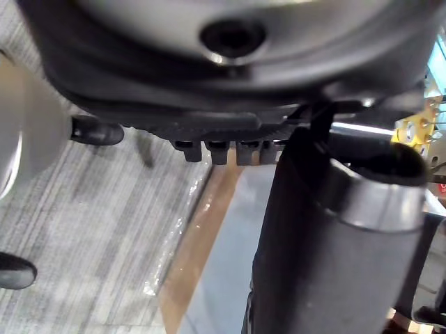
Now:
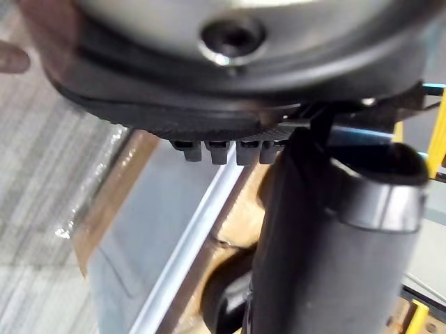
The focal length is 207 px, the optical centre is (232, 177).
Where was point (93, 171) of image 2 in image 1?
[175, 224]
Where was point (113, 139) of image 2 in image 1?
[191, 191]
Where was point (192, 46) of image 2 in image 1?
moved
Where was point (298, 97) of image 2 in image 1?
on the gripper
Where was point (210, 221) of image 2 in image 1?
hidden
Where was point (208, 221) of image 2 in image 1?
hidden
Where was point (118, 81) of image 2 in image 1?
on the gripper
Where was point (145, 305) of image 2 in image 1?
out of view
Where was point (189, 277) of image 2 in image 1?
out of view
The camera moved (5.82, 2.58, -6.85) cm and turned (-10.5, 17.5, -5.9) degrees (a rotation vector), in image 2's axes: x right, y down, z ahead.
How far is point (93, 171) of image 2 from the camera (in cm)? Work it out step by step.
Match in image 1: (175, 224)
Lens distortion: small
Corrected for the turn = (175, 224) rotated by (10.5, -17.5, 5.9) degrees = (97, 179)
Shift in y = 179 - 171 = 8 px, too small to triangulate
Depth by eye ~ 70.2 cm
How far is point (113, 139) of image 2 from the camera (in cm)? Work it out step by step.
Match in image 1: (191, 191)
Lens distortion: small
Corrected for the turn = (191, 191) rotated by (10.5, -17.5, 5.9) degrees = (119, 144)
Shift in x = 119 - 113 = 6 px, too small to triangulate
Depth by eye ~ 70.5 cm
